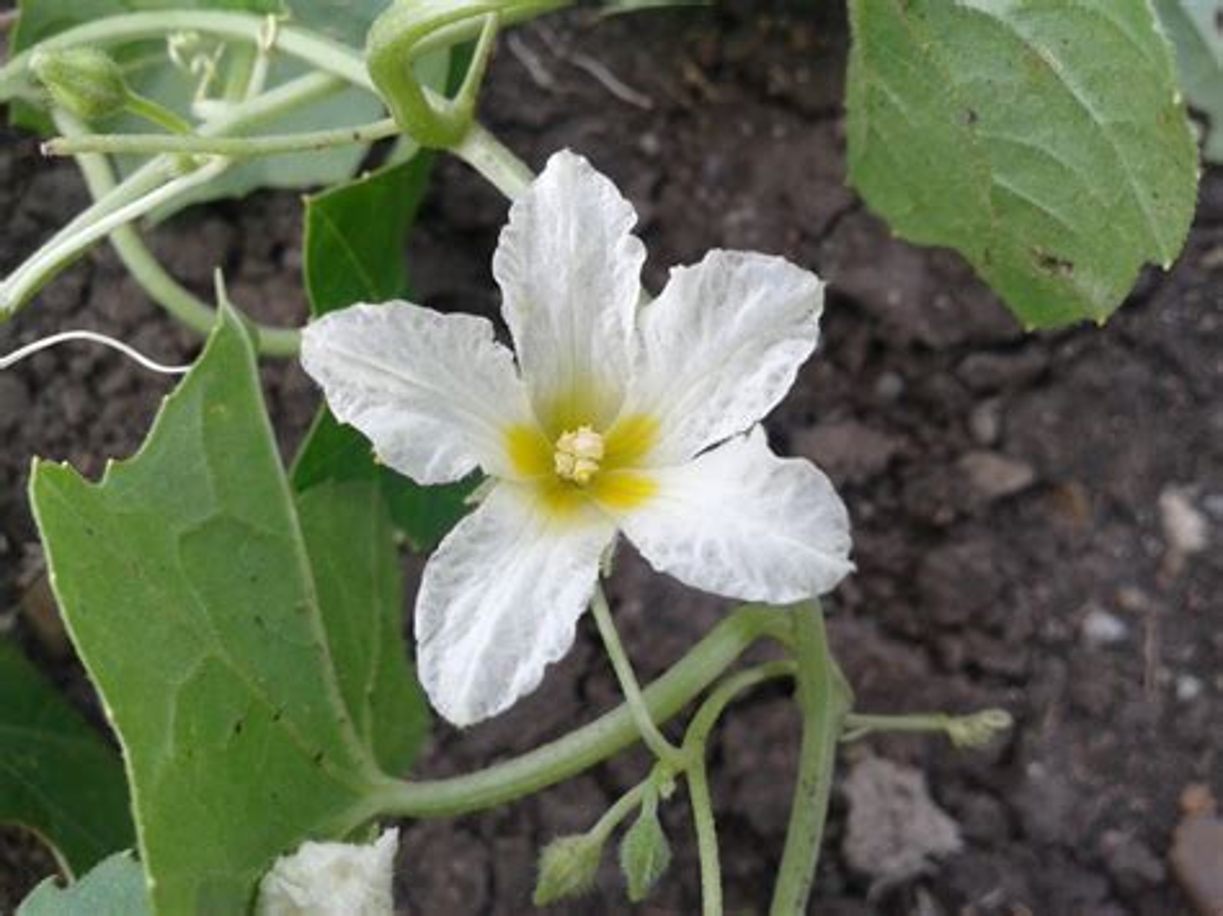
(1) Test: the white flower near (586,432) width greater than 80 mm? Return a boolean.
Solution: false
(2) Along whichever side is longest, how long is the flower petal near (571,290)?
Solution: 25 mm
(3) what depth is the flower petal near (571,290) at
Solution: 248 mm
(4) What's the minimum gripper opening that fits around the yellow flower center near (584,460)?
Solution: 14 mm
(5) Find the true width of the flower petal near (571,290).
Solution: 12 mm
